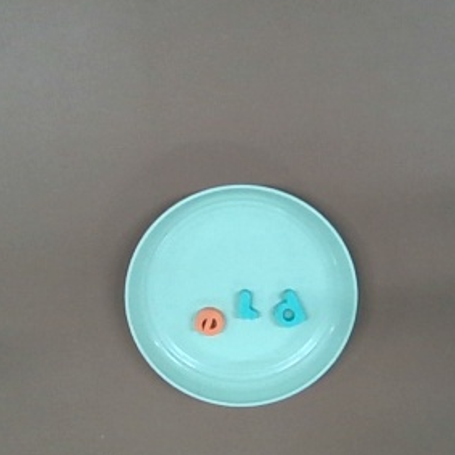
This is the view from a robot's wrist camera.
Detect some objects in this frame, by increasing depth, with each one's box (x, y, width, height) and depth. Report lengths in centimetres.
- blue letter: [238, 289, 22, 31]; 55.1 cm
- light green plate: [125, 185, 234, 222]; 55.2 cm
- blue letter: [273, 289, 34, 39]; 55.2 cm

